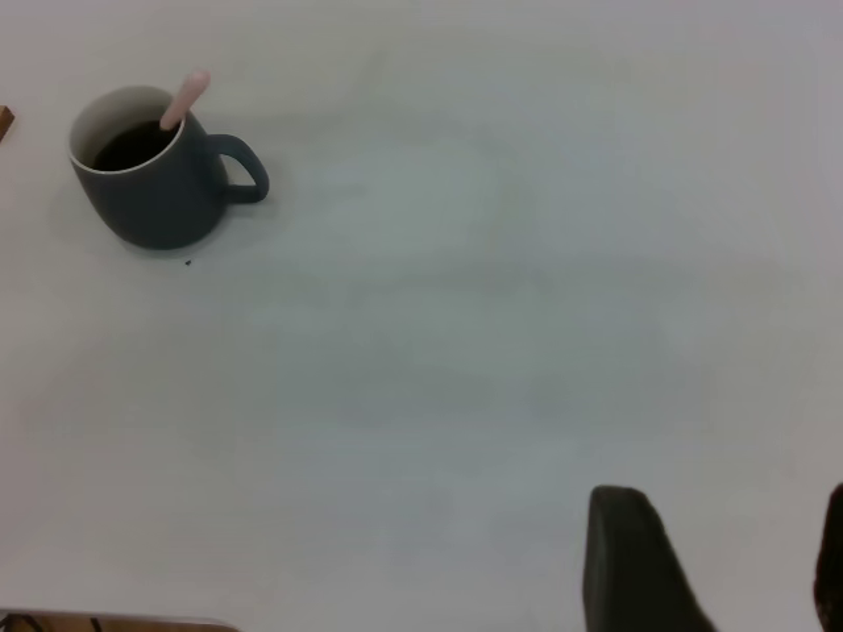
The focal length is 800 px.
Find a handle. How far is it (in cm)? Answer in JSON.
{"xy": [229, 145], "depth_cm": 57.5}
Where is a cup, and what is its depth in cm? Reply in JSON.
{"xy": [165, 203], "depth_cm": 56.2}
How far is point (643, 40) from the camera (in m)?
0.677
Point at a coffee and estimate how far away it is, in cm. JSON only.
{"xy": [145, 141], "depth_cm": 58.5}
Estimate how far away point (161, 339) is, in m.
0.560
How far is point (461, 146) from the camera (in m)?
0.632
